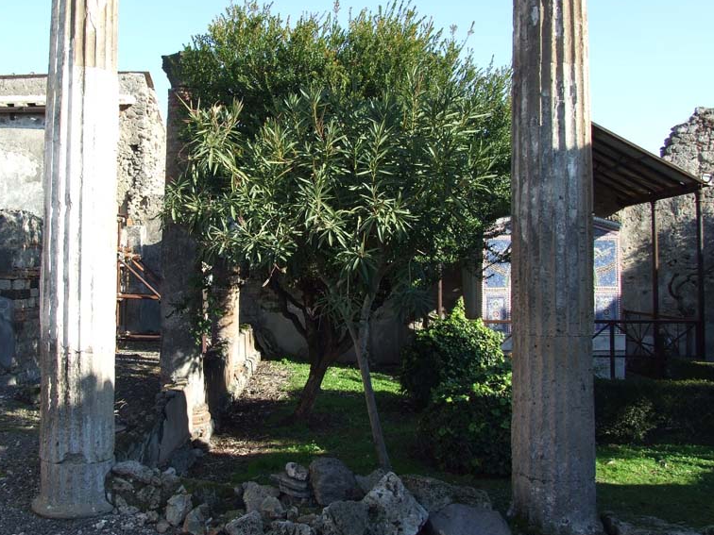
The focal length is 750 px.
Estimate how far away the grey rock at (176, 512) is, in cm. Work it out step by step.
Edge pixels: (178, 493), (178, 526)
True size ~ 22.0 cm
Size in the image = 526 - 493 = 33 px
Depth = focal length * true size / size in the image = 750 * 22.0 / 33 = 500.0 cm
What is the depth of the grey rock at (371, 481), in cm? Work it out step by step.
Edge pixels: (361, 494), (389, 472)
True size ~ 24.5 cm
Size in the image = sqrt((389 - 361)**2 + (494 - 472)**2) = 36 px
Depth = focal length * true size / size in the image = 750 * 24.5 / 36 = 510.4 cm
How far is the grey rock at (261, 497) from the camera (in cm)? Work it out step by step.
Edge pixels: (242, 500), (278, 500)
True size ~ 24.5 cm
Size in the image = 278 - 242 = 36 px
Depth = focal length * true size / size in the image = 750 * 24.5 / 36 = 510.4 cm
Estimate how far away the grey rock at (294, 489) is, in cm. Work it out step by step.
Edge pixels: (272, 478), (310, 489)
True size ~ 27.6 cm
Size in the image = sqrt((310 - 272)**2 + (489 - 478)**2) = 40 px
Depth = focal length * true size / size in the image = 750 * 27.6 / 40 = 517.5 cm
